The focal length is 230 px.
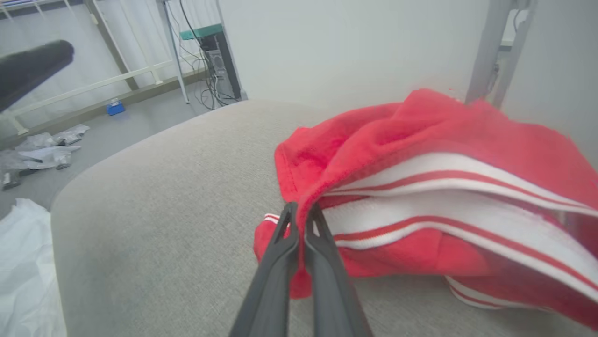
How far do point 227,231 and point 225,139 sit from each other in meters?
0.230

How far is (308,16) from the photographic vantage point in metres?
0.664

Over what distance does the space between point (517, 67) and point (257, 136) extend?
51.3 centimetres

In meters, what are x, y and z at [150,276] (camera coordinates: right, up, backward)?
(-0.130, -0.079, -0.199)

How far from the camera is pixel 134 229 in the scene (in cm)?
25.7

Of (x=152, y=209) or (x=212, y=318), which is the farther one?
(x=152, y=209)

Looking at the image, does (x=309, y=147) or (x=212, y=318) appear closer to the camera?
(x=212, y=318)

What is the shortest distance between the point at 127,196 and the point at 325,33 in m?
0.649

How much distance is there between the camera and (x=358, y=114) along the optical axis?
0.231 m

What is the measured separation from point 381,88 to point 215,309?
64.8cm

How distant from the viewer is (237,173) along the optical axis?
299 mm

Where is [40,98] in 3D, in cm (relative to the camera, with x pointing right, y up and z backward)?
(-167.8, 57.6, -141.0)

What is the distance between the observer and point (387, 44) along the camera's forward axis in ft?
1.830

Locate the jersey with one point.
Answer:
(420, 126)

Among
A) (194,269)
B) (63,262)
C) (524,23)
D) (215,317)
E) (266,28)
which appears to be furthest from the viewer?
(266,28)

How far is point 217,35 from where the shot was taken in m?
1.268

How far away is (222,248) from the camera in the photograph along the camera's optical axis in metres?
0.201

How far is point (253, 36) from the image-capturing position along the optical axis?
33.75 inches

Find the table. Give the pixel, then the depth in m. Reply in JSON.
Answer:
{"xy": [163, 211], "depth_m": 0.269}
